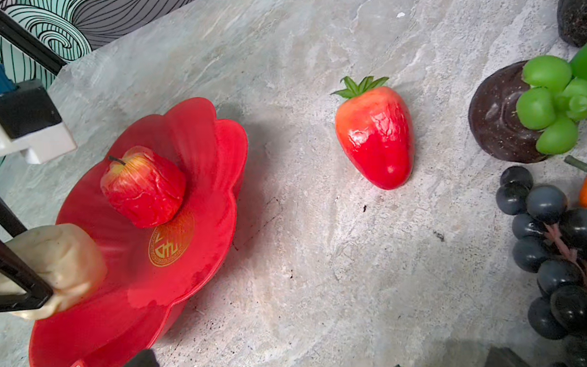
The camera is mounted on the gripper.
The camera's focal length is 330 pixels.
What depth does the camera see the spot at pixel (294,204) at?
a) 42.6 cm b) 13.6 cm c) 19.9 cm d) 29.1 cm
d
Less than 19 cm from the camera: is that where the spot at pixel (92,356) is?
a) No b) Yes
a
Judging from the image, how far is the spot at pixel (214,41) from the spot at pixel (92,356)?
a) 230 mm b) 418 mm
b
